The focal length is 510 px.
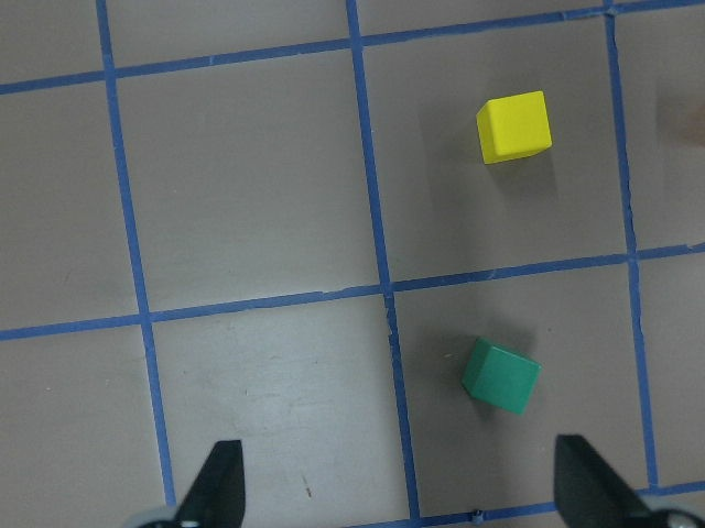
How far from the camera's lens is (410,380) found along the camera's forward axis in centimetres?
50.6

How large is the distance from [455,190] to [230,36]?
0.263 meters

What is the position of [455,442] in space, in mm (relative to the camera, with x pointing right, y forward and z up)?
(100, 509, -176)

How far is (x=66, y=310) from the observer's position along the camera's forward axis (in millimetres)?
504

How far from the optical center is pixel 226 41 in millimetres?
492

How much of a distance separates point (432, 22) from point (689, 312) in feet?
1.247

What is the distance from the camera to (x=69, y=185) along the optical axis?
0.498m

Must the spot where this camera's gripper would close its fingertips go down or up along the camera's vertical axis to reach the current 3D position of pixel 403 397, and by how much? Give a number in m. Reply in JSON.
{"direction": "down", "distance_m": 0.073}

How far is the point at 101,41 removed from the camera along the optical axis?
1.614ft

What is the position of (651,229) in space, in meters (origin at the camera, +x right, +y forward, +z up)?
(0.290, 0.500, 0.036)

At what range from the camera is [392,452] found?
510mm

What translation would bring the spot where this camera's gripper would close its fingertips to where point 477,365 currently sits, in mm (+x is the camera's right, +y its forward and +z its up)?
(100, 311, -35)

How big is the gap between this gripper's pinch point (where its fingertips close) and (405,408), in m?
0.360

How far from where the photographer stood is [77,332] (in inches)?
19.87

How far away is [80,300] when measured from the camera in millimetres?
503

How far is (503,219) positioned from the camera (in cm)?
49.9

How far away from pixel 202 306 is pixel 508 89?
1.200ft

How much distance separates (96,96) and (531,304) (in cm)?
47.0

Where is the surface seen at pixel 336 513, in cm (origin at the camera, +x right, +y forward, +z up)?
(-1.9, 51.3, -24.9)

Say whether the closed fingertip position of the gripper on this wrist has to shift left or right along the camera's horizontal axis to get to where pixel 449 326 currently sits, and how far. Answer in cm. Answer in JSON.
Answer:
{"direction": "right", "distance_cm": 8.1}

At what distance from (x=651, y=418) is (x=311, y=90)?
467 mm

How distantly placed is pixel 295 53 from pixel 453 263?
0.835ft
